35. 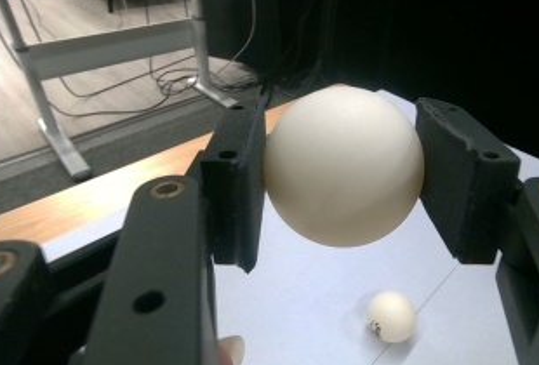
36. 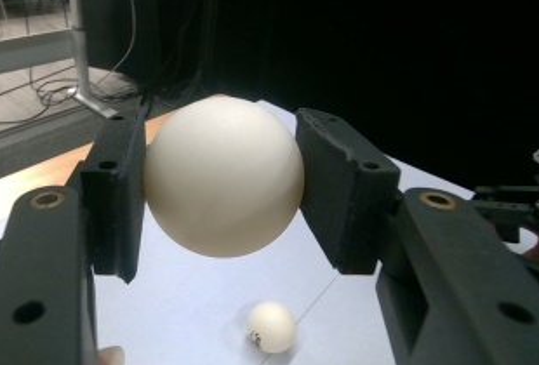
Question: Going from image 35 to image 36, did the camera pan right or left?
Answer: Right

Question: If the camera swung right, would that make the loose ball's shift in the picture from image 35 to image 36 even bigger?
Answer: Yes

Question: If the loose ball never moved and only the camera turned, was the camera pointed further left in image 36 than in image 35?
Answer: No

